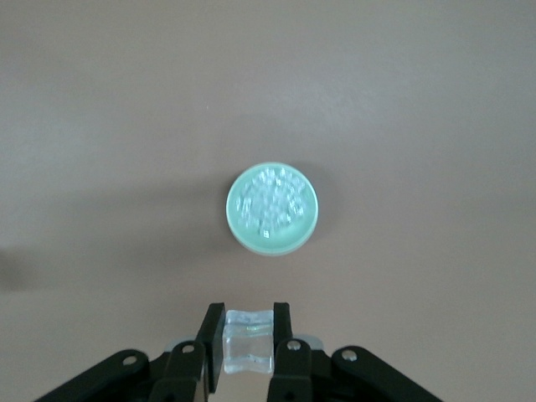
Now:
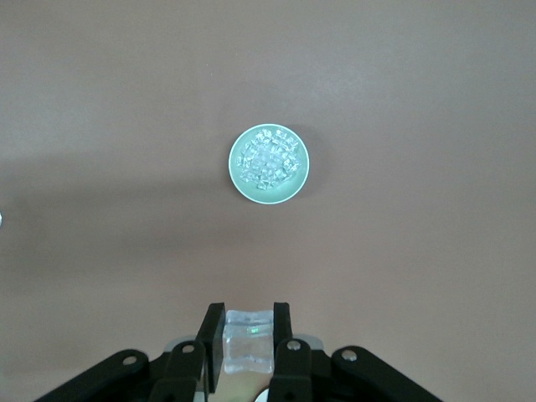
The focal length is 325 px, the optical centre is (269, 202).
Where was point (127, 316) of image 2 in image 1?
hidden
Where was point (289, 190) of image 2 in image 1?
[294, 236]
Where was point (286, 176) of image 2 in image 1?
[291, 220]
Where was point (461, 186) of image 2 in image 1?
[486, 229]
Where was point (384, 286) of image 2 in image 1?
[401, 340]
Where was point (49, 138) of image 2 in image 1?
[27, 176]
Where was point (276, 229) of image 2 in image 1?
[280, 277]
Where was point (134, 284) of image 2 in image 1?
[119, 337]
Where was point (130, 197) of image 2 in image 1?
[116, 241]
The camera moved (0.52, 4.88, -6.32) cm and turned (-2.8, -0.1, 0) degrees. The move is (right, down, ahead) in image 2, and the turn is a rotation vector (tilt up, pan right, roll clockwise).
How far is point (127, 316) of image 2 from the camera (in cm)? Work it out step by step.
In image 1: hidden, so can't triangulate
Depth by eye ≈ 66.9 cm
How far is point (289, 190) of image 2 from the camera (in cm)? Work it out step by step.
In image 1: (294, 236)
Lens distortion: small
With the camera's turn undone = (294, 236) rotated by (2.8, 0.1, 0) degrees = (294, 220)
Shift in y = 220 - 190 = 30 px
Pixels from centre = 220 - 202 = 18 px
Depth = (focal length * move down - pixels from centre * move ahead) / shift = (325 * 4.88 - 18 * (-6.32)) / 30 = (1586 - (-113.76)) / 30 = 1699.76 / 30 = 56.7 cm
